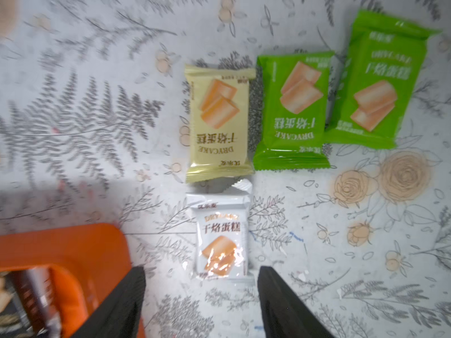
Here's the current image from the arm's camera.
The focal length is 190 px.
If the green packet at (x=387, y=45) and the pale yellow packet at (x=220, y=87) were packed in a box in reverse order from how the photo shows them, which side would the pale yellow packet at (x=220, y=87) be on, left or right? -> right
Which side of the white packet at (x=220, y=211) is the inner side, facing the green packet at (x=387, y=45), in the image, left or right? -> right
